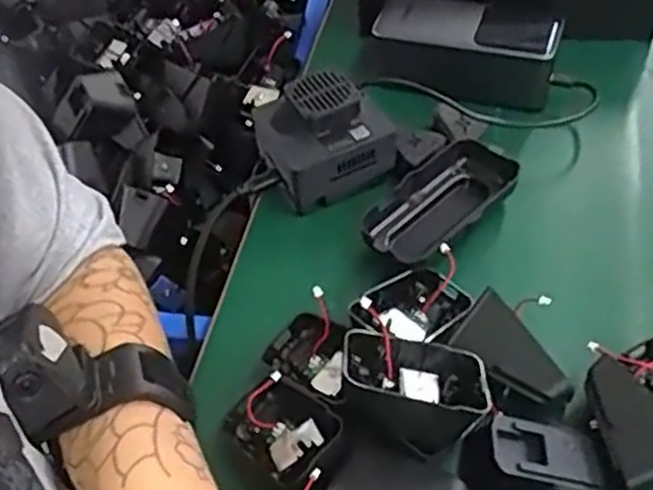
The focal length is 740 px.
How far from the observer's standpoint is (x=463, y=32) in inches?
21.10

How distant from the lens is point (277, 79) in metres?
0.63

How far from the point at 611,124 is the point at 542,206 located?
9.6cm

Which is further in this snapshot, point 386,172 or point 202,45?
point 202,45

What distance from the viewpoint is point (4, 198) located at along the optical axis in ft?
0.95

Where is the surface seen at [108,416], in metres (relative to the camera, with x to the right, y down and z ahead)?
(-0.088, 0.069, 0.290)

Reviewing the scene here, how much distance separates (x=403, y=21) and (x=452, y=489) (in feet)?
1.14

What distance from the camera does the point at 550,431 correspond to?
1.194 feet

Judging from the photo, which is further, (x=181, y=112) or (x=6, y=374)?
(x=181, y=112)

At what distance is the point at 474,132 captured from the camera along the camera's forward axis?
51.8cm

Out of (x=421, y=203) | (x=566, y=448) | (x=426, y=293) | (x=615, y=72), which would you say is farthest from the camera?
(x=615, y=72)

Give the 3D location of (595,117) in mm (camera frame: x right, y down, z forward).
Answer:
(200, -95, 565)

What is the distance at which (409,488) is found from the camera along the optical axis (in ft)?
1.08

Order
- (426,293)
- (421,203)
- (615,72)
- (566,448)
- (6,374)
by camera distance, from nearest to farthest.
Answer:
(6,374), (566,448), (426,293), (421,203), (615,72)

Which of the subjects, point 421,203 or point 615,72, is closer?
point 421,203

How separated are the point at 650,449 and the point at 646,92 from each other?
0.32 meters

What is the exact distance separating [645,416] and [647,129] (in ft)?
0.91

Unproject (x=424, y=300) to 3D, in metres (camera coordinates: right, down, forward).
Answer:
(0.058, 0.033, 0.440)

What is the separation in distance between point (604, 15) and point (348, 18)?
0.20 m

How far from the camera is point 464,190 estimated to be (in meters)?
0.51

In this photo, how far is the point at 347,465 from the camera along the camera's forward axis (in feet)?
1.12

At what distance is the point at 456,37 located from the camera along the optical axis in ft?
1.76

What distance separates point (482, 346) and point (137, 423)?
0.19 metres
